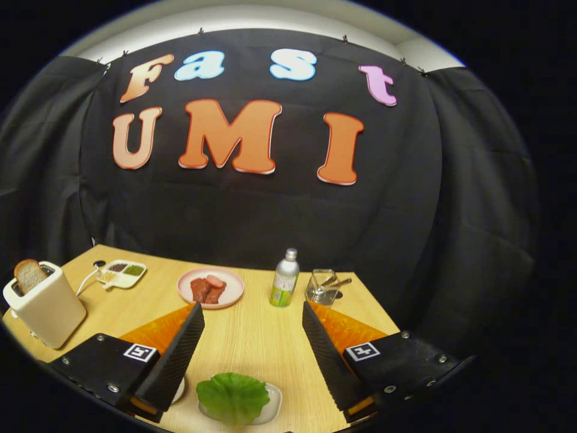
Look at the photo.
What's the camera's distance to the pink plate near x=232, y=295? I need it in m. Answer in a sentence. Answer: The scene depth at the pink plate near x=232, y=295 is 0.473 metres.
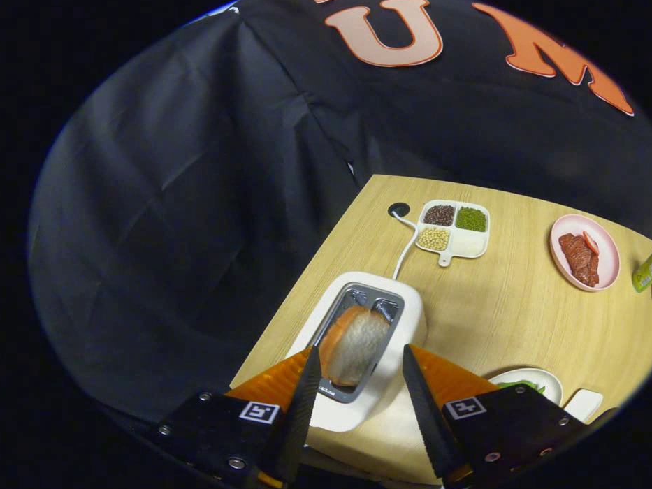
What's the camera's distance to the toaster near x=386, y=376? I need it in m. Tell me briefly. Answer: The scene depth at the toaster near x=386, y=376 is 0.183 metres.
